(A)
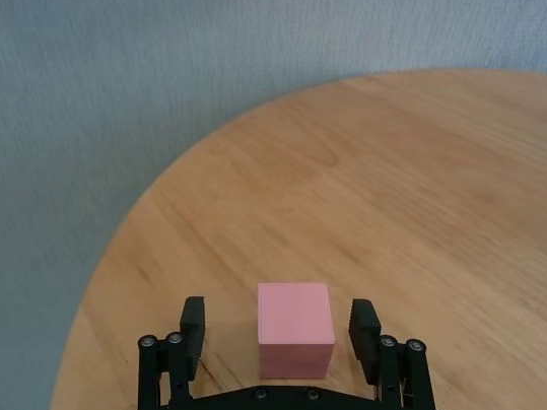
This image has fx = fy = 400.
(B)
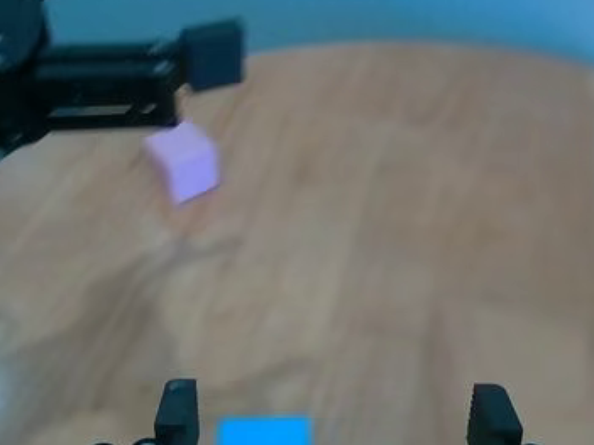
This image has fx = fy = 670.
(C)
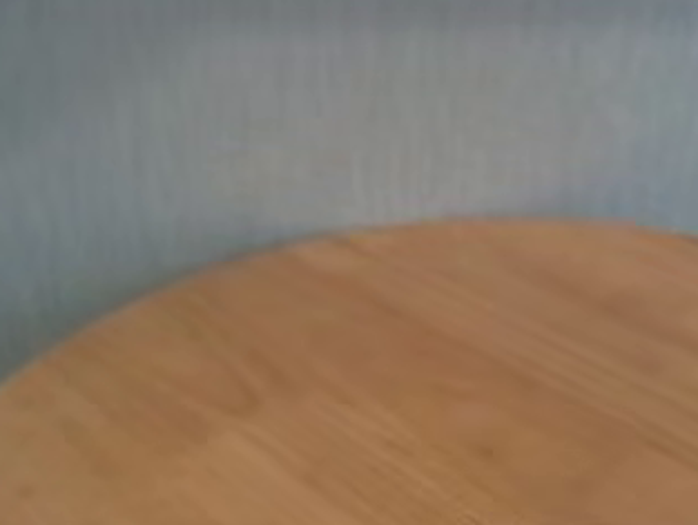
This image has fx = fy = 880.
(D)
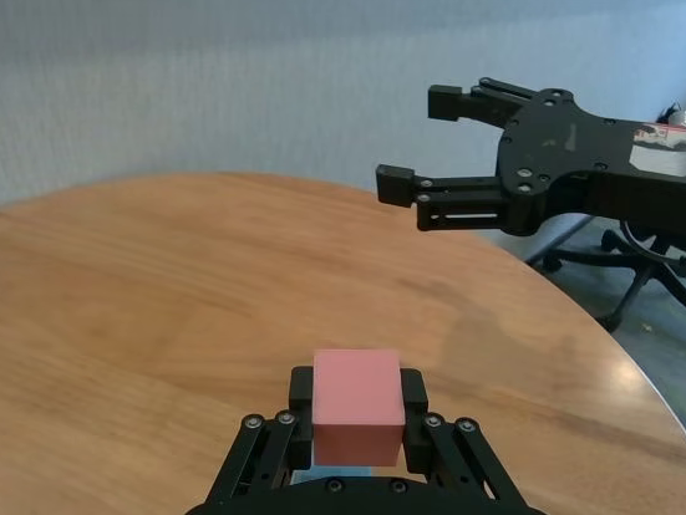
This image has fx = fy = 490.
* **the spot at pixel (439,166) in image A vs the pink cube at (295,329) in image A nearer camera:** The pink cube at (295,329) in image A.
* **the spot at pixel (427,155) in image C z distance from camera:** 531 millimetres.
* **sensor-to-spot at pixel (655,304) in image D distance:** 1845 millimetres.
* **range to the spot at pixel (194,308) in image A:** 169 millimetres.
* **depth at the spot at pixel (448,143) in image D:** 969 millimetres.
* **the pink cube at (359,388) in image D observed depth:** 166 millimetres.
